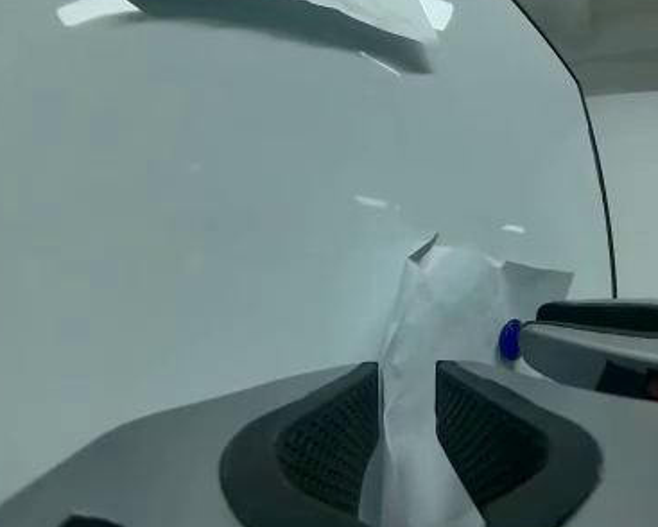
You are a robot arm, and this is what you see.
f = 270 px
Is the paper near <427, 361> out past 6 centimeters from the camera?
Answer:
yep
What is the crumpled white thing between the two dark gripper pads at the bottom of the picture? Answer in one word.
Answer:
Paper
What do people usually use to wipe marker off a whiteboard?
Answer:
A dry eraser or cloth
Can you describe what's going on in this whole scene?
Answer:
A gripper with two dark, textured pads is at the bottom, with a crumpled white sheet between them. Behind it is a large, smooth, pale surface with a few bright reflections. At the right, a grey and black tool reaches in with a small blue piece at its tip.
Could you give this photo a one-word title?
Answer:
Grasp
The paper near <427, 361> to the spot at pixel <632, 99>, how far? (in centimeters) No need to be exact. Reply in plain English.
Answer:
Somewhere around 203 centimeters.
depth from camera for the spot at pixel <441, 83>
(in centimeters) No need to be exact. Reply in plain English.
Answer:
Roughly 16 centimeters.
